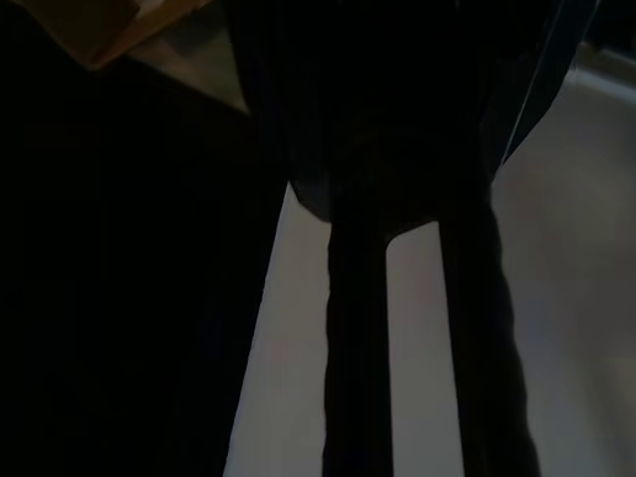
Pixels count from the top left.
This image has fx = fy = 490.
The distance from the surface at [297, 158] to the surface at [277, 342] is 10 in.
